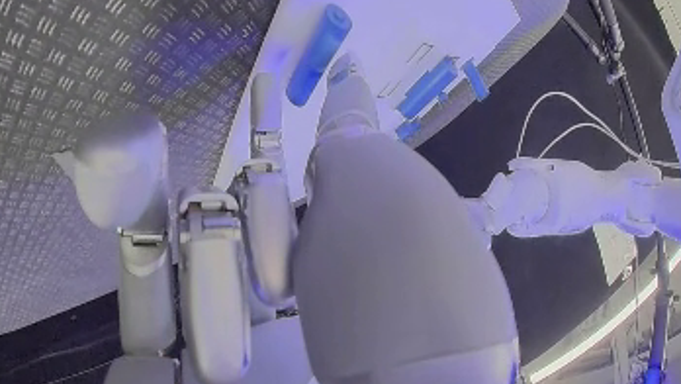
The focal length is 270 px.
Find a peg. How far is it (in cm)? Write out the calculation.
Position in the image: (319, 53)
Edge pixels: (294, 104), (341, 10)
Size in pixels = √((341 − 294)² + (104 − 10)²) = 105 px
True size ≈ 4.9 cm
Distance from the camera = focal length × true size ÷ size in pixels = 270 × 4.9 ÷ 105 = 12.6 cm
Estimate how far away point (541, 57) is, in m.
0.59
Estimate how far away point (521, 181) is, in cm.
36.6
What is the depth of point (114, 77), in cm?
9.1
